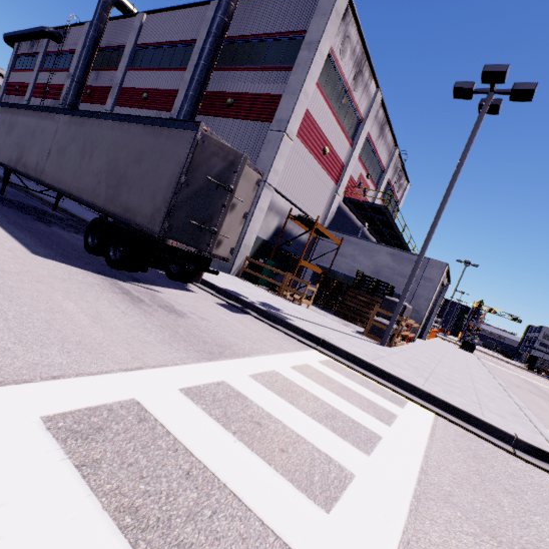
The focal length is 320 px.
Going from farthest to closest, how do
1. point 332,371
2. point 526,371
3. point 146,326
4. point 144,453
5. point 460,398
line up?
point 526,371
point 460,398
point 332,371
point 146,326
point 144,453

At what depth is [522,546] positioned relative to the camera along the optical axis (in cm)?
325

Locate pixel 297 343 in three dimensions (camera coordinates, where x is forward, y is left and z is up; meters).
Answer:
(8.13, -0.55, -1.75)

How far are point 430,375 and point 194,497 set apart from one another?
9326 millimetres

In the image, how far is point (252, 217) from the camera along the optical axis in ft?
52.2

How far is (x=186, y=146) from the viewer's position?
7328mm

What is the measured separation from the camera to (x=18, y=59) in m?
35.5

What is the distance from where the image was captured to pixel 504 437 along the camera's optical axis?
21.3 feet

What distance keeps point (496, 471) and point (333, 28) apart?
18542 mm

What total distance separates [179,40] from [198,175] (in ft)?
64.0

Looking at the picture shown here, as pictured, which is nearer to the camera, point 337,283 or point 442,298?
point 337,283

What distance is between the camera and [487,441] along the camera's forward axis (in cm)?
629

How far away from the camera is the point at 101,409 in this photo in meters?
2.64

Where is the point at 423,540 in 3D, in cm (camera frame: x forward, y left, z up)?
(272, -124, -223)

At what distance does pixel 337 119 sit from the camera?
19641 mm

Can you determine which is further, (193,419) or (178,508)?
(193,419)

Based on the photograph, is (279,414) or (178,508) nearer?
(178,508)

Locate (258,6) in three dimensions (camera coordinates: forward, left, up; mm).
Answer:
(18087, 906, 14909)

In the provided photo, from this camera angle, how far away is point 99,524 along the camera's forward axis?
170cm

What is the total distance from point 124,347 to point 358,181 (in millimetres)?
24307

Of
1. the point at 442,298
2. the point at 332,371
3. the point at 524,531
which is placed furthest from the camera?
the point at 442,298

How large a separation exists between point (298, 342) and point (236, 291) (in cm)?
365

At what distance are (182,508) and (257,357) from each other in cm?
373
